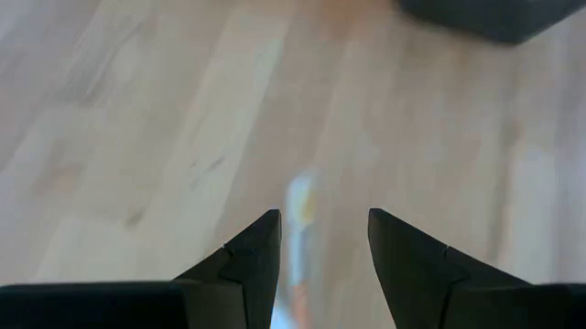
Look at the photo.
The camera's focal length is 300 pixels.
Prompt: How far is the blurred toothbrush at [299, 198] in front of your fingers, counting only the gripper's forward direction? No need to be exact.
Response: roughly 87 millimeters

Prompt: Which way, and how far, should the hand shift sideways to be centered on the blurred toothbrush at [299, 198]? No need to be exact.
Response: left: 7 millimeters

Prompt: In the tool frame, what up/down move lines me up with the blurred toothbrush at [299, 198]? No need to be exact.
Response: down: 34 millimeters

